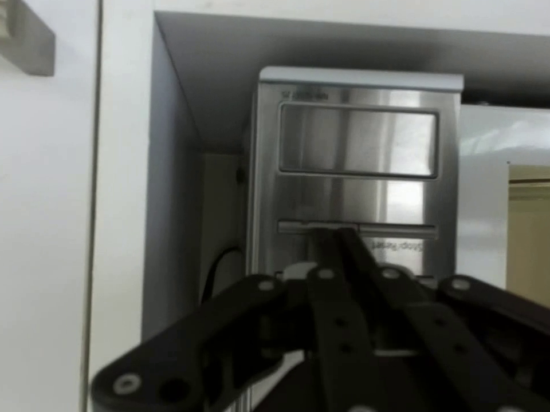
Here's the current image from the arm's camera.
After flipping this image so top swaps with bottom, is the large rectangular button at column 358, row 141 on the left or right?

right

If the camera had to dodge the narrow bar button at column 399, row 230, which way should it dodge, left or right?

left

If someone viewed this photo upside down, would the large rectangular button at column 358, row 141 look higher than the narrow bar button at column 399, row 230 to them?

no

